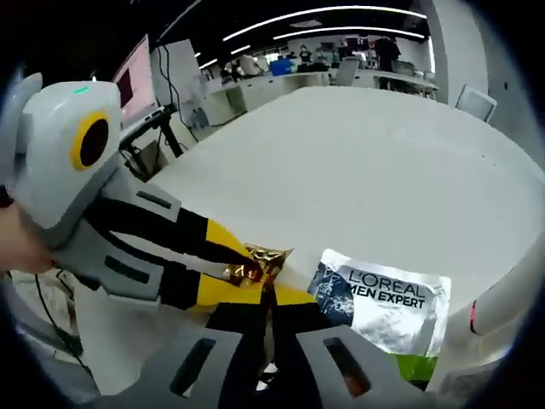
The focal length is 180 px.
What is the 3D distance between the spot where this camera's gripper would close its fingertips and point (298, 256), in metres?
0.025

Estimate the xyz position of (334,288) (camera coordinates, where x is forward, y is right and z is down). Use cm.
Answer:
(11.3, 4.6, 5.9)

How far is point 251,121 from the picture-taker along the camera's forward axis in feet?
1.518

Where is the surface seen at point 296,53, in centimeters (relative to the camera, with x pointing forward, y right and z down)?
(383.9, 81.2, -445.7)

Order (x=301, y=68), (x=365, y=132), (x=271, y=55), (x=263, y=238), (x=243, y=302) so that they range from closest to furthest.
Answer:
(x=243, y=302)
(x=263, y=238)
(x=365, y=132)
(x=301, y=68)
(x=271, y=55)

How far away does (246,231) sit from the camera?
0.178m

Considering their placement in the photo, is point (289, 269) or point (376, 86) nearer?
point (289, 269)

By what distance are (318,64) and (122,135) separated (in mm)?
2351

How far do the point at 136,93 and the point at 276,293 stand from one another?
0.623 metres

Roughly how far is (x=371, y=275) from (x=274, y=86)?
259.0 centimetres

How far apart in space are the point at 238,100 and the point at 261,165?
359.1cm

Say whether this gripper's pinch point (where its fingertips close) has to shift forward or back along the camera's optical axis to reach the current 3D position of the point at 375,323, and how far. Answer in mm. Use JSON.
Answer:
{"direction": "back", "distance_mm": 43}

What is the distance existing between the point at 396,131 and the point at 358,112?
14.0cm

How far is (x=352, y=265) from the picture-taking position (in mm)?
123

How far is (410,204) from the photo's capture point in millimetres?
147

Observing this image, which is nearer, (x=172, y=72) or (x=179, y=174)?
(x=179, y=174)

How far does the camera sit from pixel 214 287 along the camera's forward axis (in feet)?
0.320

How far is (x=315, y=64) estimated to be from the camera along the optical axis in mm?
1738

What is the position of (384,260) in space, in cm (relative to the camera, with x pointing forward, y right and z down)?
(11.9, 9.3, 4.4)

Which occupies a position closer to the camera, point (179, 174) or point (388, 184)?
point (388, 184)

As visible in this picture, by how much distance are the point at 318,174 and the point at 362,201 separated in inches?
2.76

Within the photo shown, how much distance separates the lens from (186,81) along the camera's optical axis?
2.831m

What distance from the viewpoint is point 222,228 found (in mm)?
133

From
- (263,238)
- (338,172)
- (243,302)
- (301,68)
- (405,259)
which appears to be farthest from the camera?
(301,68)

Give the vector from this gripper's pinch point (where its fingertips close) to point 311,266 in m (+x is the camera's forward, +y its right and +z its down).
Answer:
(0.007, 0.022, -0.007)

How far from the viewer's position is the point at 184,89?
286.4 centimetres

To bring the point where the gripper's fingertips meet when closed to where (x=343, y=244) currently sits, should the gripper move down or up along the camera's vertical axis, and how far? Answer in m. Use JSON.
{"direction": "up", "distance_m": 0.022}
